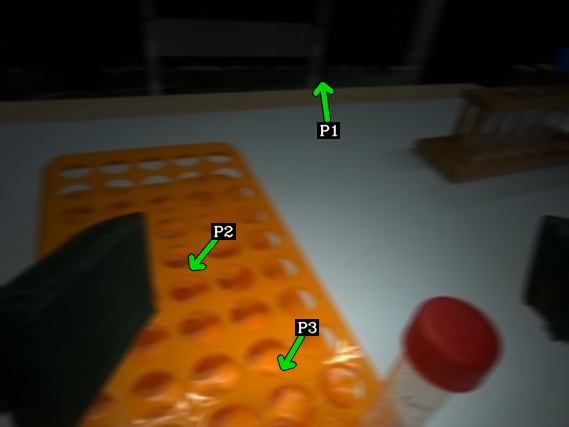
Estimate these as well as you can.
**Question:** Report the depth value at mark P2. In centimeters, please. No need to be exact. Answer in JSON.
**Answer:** {"value_cm": 19}

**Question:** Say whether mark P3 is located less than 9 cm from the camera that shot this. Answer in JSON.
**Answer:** {"value": false}

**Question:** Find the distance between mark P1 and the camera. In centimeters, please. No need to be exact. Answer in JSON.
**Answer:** {"value_cm": 230}

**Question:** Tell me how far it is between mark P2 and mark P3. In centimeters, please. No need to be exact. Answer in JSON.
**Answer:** {"value_cm": 7}

